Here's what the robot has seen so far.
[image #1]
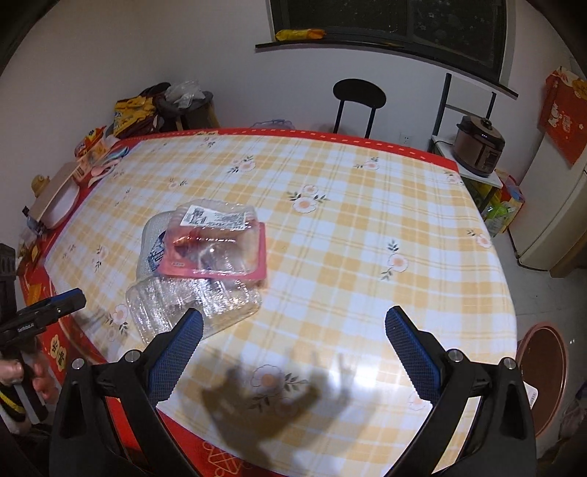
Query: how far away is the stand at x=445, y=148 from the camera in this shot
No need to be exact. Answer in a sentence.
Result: The depth is 971 millimetres.
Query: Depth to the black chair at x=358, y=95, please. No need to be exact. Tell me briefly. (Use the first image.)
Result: Roughly 780 millimetres from the viewpoint.
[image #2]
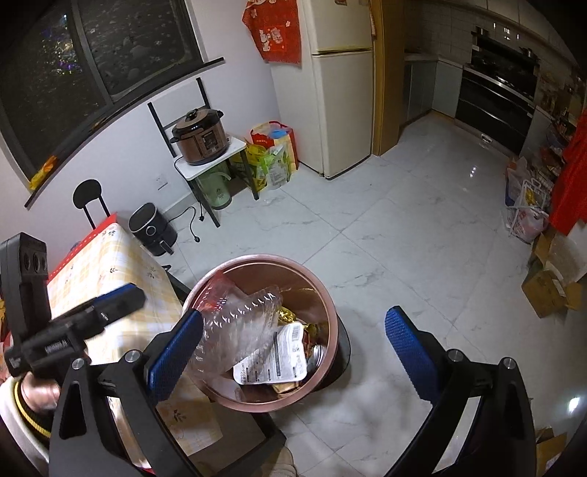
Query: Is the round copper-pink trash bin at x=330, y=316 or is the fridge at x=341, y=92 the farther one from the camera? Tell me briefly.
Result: the fridge
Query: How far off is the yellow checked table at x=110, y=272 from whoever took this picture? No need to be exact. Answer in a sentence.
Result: I'd estimate 357 millimetres.
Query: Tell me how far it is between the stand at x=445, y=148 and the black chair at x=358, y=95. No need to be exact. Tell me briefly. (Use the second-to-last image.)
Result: Straight line: 619 millimetres.
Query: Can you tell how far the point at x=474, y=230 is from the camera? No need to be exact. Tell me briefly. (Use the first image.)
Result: 290 millimetres, roughly.
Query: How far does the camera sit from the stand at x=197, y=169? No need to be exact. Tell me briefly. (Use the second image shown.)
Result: Depth: 1093 millimetres.
